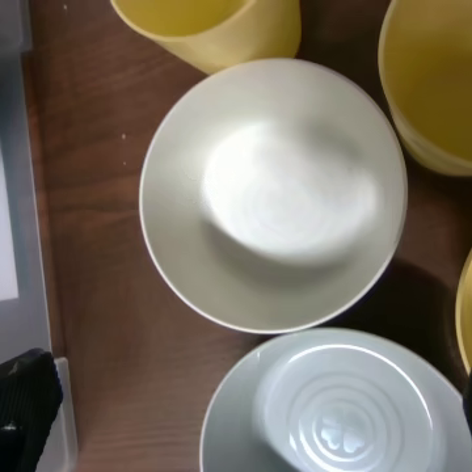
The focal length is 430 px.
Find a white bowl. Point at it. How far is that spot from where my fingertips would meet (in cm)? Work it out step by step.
Where the fingertips would meet: at (254, 390), depth ≈ 9.5 cm
White bowl: at (269, 260), depth ≈ 22.9 cm
Ahead = object depth − fingertip depth = 22.9 − 9.5 = 13.4 cm
Right of the fingertips ≈ 0.7 cm
Down from the fingertips ≈ -2.1 cm
Total distance = √(ahead² + right² + down²) = √(13.4² + 0.7² + (-2.1)²) = 13.6 cm
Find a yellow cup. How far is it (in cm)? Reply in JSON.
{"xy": [220, 33], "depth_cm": 15.7}
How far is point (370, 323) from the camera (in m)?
0.214
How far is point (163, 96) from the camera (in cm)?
25.1
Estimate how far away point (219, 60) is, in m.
0.181
